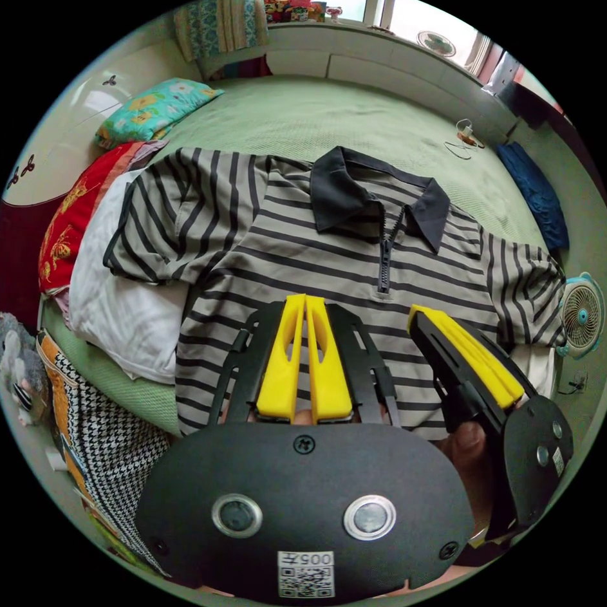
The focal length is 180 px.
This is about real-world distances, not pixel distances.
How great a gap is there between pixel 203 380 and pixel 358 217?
429 millimetres

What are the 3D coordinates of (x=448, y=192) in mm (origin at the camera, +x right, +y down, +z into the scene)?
(440, -344, 377)

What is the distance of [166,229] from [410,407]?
58.0cm

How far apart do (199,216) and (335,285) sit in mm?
299

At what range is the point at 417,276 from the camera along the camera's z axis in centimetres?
31.8

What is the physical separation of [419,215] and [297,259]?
297mm

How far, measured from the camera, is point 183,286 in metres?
0.297

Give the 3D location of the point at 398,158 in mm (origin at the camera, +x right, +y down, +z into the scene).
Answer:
(288, -451, 405)

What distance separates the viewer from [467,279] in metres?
0.309

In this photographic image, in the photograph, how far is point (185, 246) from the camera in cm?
29.5

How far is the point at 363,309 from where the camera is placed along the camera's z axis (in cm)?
31.0

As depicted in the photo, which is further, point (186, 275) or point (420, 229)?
point (420, 229)

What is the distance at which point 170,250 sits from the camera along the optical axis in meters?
0.287

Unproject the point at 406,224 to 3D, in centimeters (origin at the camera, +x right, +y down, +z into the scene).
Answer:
(22.0, -17.1, 33.1)

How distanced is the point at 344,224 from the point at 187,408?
18.71 inches

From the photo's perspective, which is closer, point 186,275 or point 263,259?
point 186,275

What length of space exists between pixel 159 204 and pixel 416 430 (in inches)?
27.19

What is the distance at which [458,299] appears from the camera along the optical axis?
0.997ft

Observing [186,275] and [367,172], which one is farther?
[367,172]

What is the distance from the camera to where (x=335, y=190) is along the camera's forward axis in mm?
322

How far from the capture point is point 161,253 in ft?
0.901
